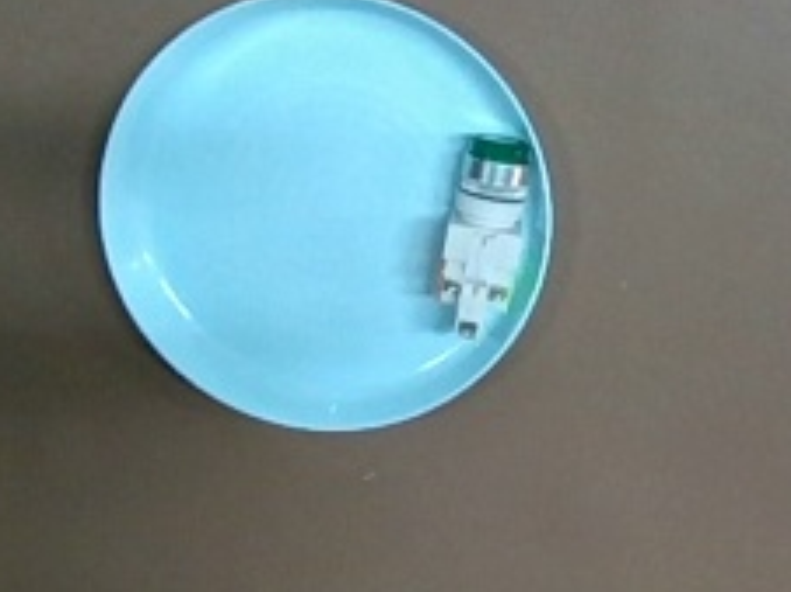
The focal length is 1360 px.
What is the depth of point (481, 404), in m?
0.59
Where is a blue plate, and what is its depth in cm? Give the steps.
Location: (285, 145)
Edge pixels: (124, 109), (525, 310)
Size in pixels = √((525 - 124)² + (310 - 109)²) = 449 px
Real size ≈ 18.3 cm
Distance = focal length · real size / size in pixels = 1360 · 18.3 / 449 = 55.4 cm
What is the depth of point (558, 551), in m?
0.61
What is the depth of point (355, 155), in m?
0.56
